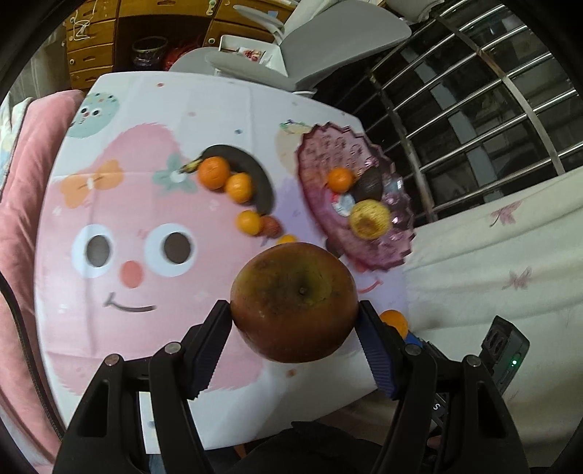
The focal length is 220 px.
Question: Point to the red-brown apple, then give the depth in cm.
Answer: 294,302, 9.2 cm

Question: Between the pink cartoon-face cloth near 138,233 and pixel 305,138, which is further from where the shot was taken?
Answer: pixel 305,138

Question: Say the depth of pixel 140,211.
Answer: ~24.4 cm

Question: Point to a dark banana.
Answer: 261,179

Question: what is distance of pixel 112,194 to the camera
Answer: ~22.7 cm

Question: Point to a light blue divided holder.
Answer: no light blue divided holder in view

